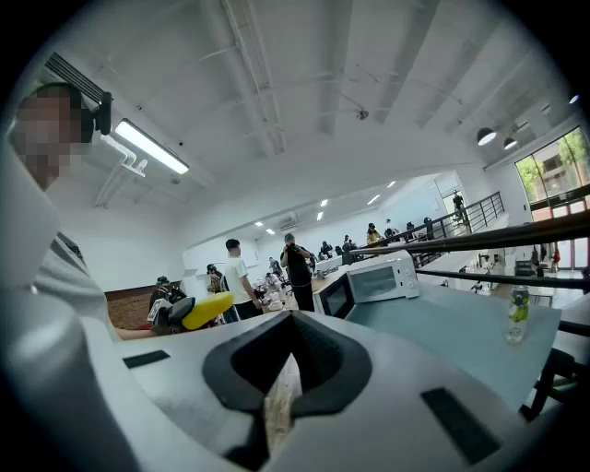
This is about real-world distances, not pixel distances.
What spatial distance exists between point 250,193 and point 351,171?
206.8 centimetres

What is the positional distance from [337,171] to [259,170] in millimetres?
1565

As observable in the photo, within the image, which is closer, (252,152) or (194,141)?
(194,141)

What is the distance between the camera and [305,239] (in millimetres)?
5609

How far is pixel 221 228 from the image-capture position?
2.593m

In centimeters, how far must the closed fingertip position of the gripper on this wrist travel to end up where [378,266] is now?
83.1

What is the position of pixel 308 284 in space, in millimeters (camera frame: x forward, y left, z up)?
(2187, -209, -731)

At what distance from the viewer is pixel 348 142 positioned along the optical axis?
258.0 centimetres

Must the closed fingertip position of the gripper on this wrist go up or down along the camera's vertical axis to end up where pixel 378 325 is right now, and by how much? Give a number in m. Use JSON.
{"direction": "down", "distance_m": 0.372}

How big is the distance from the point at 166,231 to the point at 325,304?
3450 mm

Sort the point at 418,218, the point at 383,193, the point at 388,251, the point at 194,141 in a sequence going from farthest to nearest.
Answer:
the point at 383,193
the point at 418,218
the point at 194,141
the point at 388,251

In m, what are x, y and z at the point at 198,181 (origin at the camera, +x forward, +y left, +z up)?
(2.301, 1.901, 1.144)

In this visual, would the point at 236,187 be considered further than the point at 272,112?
Yes

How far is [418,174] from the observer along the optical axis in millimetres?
2518

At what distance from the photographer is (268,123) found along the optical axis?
183.9cm

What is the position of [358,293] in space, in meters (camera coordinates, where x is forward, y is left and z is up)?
(0.852, -0.419, -0.364)

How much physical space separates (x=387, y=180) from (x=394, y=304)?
2.833m

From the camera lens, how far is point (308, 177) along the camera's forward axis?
8.336 ft

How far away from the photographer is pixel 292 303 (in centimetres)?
352.0

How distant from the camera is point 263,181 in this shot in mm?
2579

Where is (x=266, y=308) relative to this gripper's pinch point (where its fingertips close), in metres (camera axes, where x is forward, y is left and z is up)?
(3.185, 0.718, -1.703)

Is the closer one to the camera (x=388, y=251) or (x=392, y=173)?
(x=388, y=251)

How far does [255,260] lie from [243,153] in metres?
4.393

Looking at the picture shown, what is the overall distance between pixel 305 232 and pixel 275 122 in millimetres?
4159

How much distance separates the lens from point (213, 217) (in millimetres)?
2620

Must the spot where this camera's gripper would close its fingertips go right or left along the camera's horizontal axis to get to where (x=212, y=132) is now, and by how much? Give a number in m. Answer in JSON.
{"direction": "left", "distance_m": 1.294}

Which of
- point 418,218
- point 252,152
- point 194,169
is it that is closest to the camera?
point 194,169
